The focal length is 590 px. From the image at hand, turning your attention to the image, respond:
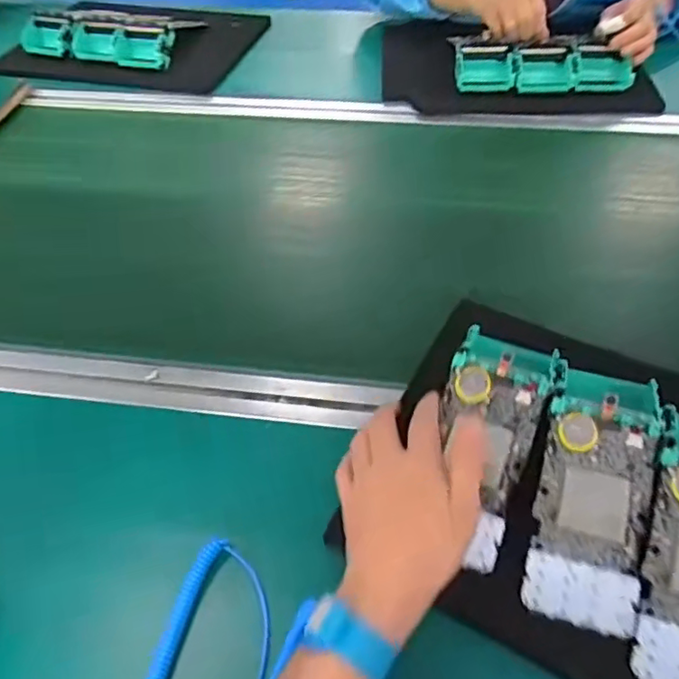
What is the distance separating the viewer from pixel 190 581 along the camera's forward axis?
1.269 feet

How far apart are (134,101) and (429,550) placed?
713 millimetres

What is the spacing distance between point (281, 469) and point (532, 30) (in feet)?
2.00

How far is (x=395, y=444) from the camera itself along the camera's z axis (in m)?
0.40

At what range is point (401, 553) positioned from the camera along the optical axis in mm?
339

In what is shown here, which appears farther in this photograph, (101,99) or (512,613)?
(101,99)

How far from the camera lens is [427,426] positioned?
399 mm

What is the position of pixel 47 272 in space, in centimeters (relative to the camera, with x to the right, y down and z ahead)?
(-36.9, -8.5, 74.6)

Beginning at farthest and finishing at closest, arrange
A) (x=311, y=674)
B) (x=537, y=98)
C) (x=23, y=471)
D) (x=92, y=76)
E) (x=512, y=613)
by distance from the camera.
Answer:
(x=92, y=76) > (x=537, y=98) > (x=23, y=471) > (x=512, y=613) > (x=311, y=674)

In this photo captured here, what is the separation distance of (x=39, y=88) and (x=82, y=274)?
0.27 meters

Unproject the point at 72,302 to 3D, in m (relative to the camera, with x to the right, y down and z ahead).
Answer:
(-0.342, -0.048, 0.757)

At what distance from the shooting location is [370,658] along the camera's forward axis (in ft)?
1.00

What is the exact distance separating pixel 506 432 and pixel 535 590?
0.331ft

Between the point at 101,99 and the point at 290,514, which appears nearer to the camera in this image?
the point at 290,514

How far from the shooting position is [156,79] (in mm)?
817

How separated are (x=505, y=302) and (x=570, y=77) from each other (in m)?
1.04

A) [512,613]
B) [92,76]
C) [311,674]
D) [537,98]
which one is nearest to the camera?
[311,674]

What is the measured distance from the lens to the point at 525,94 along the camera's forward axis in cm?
73.4

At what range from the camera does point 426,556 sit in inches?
13.31

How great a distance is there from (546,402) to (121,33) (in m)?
0.78

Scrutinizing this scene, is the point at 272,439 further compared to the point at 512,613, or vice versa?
the point at 272,439

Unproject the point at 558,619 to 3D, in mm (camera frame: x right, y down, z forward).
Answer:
(134, 171, 361)

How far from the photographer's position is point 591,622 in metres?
0.36
